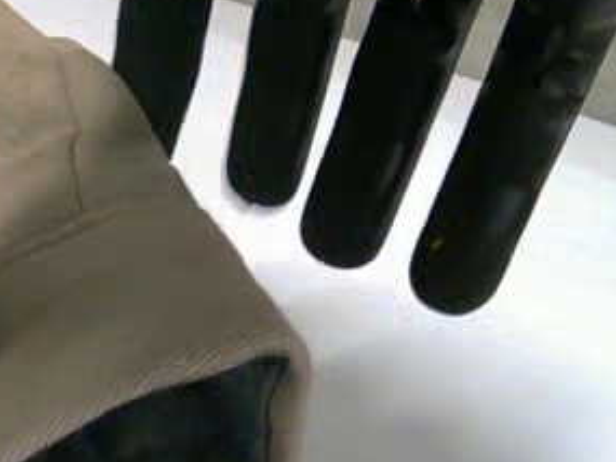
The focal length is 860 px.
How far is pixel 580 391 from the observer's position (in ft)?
0.885

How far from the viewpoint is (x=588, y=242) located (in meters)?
0.392

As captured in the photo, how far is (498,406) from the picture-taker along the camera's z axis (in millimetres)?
250

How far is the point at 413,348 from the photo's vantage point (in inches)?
10.63

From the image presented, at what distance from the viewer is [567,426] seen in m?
0.249

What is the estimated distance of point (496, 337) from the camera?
0.291 metres

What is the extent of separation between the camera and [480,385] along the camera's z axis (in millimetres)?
260
